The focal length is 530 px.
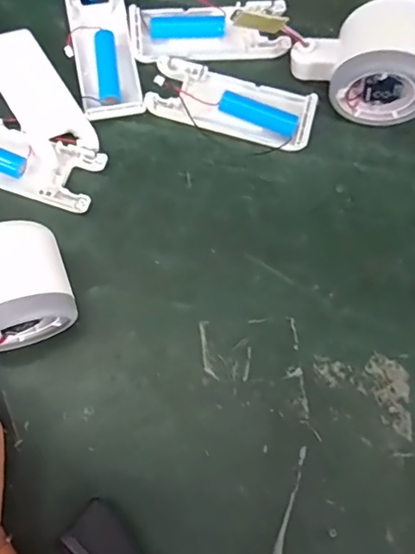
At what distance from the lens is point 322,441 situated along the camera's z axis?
30.3cm

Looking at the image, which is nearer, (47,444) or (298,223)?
(47,444)

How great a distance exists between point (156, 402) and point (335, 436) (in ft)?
0.329

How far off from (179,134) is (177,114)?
0.042ft

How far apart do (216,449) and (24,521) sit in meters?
0.107

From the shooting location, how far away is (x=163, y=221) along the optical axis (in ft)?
1.057

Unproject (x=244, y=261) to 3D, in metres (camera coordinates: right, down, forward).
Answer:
(0.021, -0.010, 0.324)

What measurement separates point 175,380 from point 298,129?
6.82 inches

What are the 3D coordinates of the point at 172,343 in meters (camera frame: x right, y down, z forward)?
(-0.021, 0.038, 0.306)

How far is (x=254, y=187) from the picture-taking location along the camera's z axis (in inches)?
13.29

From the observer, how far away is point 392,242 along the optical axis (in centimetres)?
34.0

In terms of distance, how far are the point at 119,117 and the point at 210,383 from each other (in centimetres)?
17.6

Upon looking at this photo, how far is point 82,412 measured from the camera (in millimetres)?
290

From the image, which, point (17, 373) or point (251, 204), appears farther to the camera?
point (251, 204)

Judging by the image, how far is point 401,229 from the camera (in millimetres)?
344

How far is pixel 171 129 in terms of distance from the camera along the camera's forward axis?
1.115ft

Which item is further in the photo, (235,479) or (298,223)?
(298,223)

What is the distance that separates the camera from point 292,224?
33.5cm

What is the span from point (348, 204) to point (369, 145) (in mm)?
44

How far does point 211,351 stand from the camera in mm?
307

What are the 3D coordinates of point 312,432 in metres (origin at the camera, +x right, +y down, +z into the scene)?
(0.057, 0.086, 0.303)
